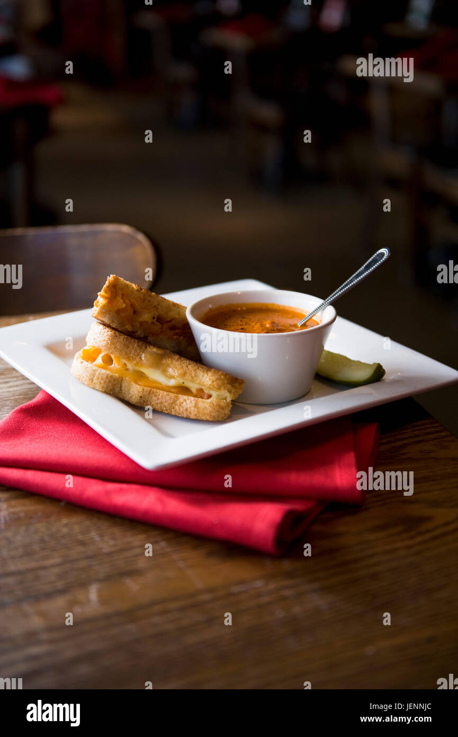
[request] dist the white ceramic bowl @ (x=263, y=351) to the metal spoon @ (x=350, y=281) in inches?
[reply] ~3.9 inches
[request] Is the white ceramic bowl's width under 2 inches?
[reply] no
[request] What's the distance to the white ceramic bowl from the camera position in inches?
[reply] ~32.1 inches
